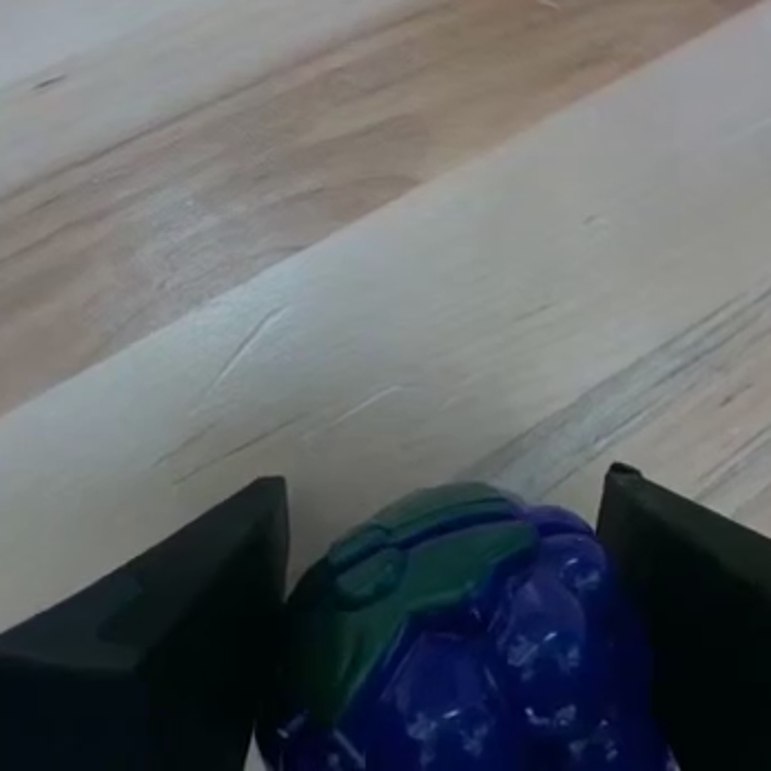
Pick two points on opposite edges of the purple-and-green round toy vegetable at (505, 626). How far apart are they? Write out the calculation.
Physical span ≈ 4.1 cm
Endpoints: (286, 626), (639, 626)
Span in pixels = 639 − 286 = 353 px
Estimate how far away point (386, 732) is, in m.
0.072
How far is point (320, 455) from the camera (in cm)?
11.5
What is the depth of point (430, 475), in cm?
11.8
